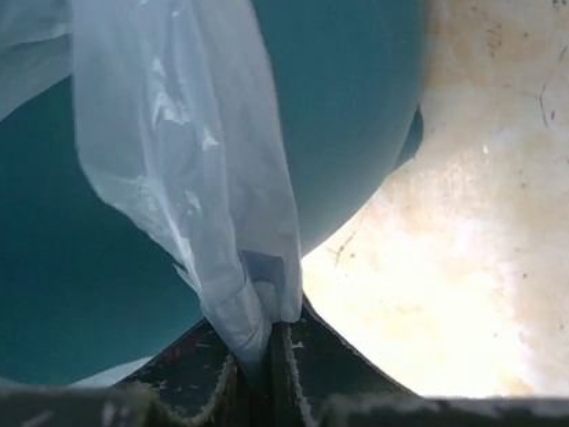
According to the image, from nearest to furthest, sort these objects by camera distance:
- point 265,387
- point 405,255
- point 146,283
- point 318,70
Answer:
point 265,387, point 146,283, point 318,70, point 405,255

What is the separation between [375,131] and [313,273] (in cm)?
17.8

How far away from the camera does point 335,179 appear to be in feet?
0.63

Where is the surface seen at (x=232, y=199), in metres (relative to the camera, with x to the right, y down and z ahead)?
(-0.010, -0.003, 0.111)

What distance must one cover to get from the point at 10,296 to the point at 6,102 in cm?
4.4

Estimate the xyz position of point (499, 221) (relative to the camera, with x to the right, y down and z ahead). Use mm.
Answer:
(94, 3, 260)

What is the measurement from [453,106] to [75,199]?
173mm

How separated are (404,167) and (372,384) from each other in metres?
0.21

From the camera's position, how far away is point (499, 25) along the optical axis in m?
0.23

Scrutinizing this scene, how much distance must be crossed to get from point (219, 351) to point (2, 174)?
0.237 ft

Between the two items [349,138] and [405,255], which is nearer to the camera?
[349,138]

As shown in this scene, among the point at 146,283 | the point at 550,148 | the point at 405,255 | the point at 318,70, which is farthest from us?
the point at 405,255

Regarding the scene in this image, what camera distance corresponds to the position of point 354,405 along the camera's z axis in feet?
0.11

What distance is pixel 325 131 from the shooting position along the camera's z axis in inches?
7.02

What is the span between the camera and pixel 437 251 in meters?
0.29

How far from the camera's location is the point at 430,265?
299mm

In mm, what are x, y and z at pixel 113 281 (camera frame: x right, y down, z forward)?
(-42, 17, 146)

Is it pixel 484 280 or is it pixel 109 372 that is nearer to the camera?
pixel 109 372

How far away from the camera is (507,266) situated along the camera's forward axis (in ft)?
0.88

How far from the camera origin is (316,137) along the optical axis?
176mm

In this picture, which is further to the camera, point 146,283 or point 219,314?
point 146,283

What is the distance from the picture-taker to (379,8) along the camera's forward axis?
18.8 cm

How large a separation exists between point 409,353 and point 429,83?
6.15 inches
